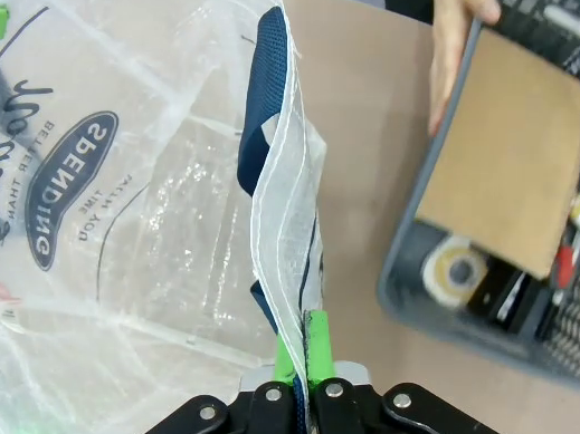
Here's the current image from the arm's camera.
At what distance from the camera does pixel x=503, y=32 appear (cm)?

30.4 centimeters.

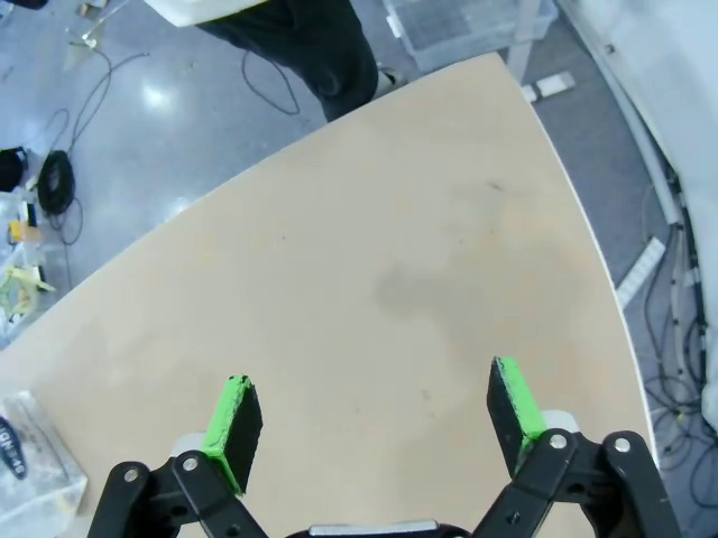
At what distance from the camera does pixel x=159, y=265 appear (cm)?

49.4 centimeters.

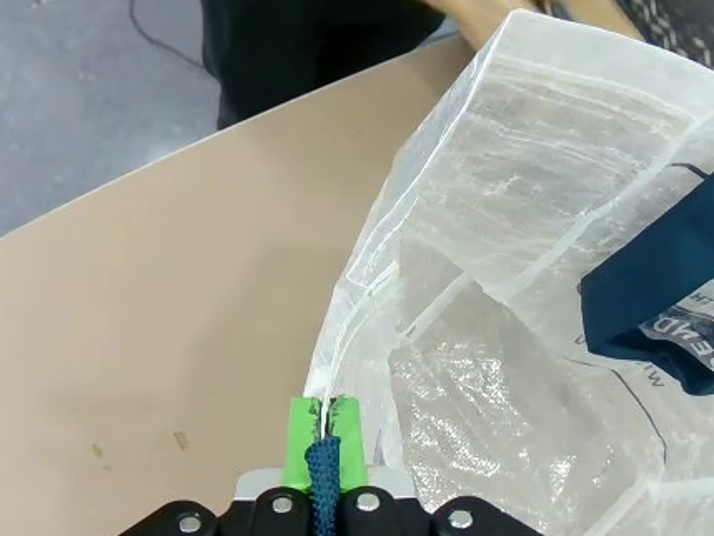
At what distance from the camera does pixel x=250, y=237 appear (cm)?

43.0 centimeters.

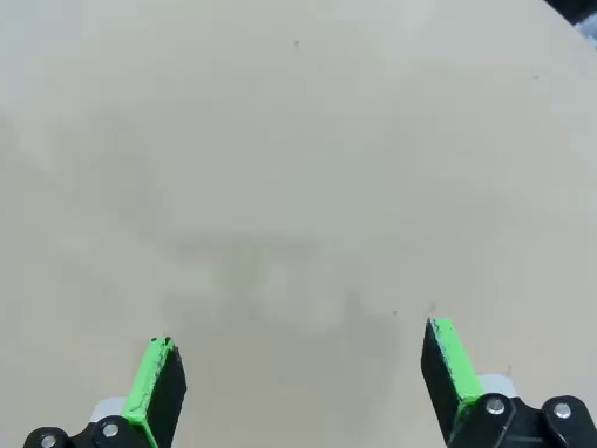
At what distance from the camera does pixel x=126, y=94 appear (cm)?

25.7 centimeters.

